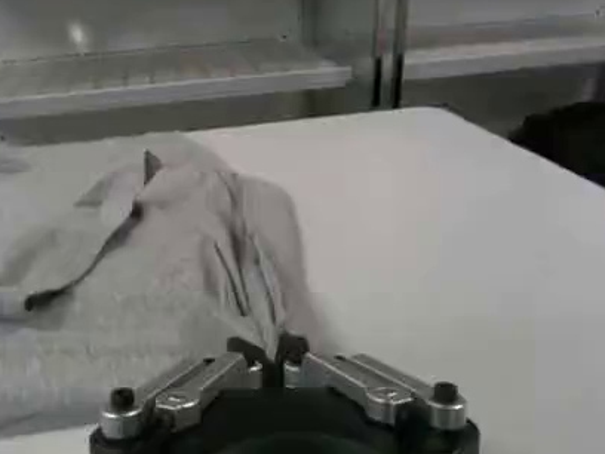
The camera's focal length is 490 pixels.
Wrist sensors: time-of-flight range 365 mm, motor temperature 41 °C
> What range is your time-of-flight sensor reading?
The time-of-flight sensor is reading 365 mm.
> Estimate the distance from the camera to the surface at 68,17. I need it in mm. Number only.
1200
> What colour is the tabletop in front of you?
The tabletop is white.
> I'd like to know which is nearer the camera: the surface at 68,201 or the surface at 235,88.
surface at 68,201
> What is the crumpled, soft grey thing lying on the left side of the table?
A piece of cloth, possibly a garment.
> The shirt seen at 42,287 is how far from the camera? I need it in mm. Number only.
251
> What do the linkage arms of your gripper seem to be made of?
They seem to be made of metal.
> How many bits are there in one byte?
There are eight bits in one byte.
